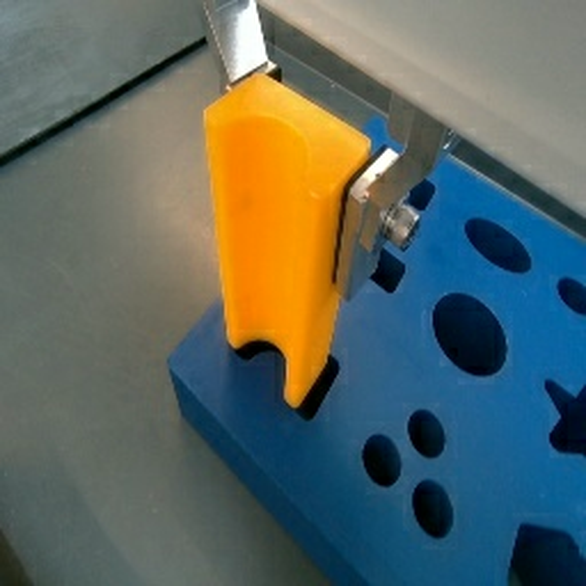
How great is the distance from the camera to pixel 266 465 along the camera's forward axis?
0.16 metres

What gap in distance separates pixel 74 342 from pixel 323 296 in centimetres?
18.9

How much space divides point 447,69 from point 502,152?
1.6 centimetres

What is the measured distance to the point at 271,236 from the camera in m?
0.15

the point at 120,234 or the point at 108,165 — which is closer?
the point at 120,234

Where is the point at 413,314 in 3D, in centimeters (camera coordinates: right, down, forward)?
(7.4, 1.0, 20.8)

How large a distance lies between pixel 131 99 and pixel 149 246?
158 mm

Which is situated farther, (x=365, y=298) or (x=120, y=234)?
(x=120, y=234)

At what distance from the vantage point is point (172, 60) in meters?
0.40

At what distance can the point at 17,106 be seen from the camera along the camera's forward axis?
31.2cm

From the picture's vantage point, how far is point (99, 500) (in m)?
0.20

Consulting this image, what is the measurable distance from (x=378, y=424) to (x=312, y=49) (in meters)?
0.36

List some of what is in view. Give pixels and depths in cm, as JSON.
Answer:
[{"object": "board", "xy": [456, 438], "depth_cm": 17.6}]

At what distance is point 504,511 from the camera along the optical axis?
0.530 ft

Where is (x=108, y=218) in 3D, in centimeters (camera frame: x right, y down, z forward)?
(-14.5, -4.6, 29.1)

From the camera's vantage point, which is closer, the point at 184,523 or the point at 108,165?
the point at 184,523

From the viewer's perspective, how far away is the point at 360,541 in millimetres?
152

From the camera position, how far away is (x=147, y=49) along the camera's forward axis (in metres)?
0.38
